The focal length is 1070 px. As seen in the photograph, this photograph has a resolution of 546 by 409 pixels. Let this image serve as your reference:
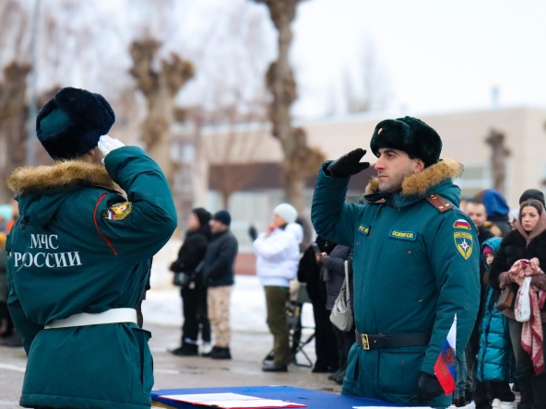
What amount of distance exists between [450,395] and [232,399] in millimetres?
1077

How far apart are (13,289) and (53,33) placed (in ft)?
146

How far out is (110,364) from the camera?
4281 millimetres

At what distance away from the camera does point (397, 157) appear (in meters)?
5.36

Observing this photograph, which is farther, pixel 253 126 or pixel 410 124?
pixel 253 126

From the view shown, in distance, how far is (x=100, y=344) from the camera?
4.30 meters

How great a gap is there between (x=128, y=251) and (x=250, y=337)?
1336 cm

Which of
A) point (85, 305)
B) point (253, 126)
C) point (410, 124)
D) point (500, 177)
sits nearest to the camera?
point (85, 305)

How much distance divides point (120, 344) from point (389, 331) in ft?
4.79

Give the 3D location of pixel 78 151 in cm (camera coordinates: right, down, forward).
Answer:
(-83, -23, 457)

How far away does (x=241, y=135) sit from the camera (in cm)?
4944

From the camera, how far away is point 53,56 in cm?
4795

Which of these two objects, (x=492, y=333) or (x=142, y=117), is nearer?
(x=492, y=333)

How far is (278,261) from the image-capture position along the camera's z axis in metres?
13.6

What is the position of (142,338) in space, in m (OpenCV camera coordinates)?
(-0.54, 0.56, 4.43)

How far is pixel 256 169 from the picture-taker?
49230 mm

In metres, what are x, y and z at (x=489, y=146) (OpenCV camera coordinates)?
(9.35, -2.49, 45.94)

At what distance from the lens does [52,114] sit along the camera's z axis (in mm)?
4578

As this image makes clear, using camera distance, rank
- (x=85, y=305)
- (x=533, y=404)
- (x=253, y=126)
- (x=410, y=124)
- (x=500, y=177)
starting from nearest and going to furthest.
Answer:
1. (x=85, y=305)
2. (x=410, y=124)
3. (x=533, y=404)
4. (x=500, y=177)
5. (x=253, y=126)

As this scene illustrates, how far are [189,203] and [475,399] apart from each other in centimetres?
5599

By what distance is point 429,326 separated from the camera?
5.16 m

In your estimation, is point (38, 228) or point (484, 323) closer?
point (38, 228)

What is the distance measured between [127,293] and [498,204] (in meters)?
7.64
